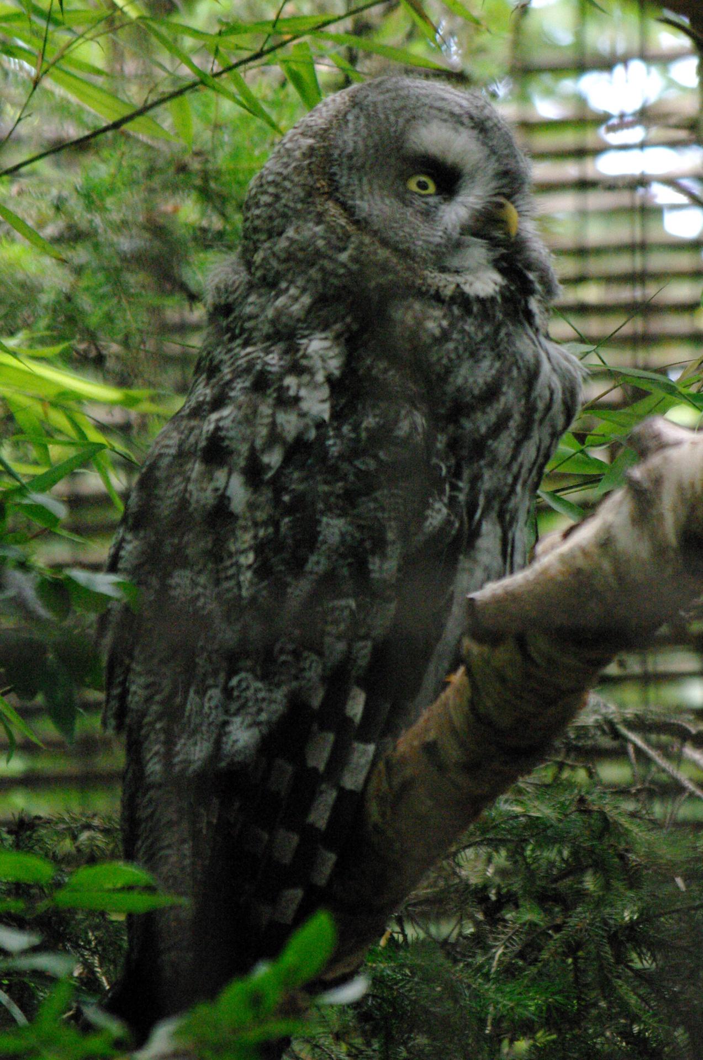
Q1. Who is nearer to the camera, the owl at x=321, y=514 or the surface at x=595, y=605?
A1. The surface at x=595, y=605 is closest.

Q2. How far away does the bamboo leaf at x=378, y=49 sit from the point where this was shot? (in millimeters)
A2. The camera is 1033mm from the bamboo leaf at x=378, y=49.

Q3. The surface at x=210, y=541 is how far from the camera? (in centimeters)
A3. Its depth is about 95.5cm.

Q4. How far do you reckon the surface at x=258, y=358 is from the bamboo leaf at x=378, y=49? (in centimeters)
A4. ~22.8cm

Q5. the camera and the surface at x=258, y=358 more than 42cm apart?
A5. yes

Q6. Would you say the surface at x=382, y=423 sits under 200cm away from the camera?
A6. yes

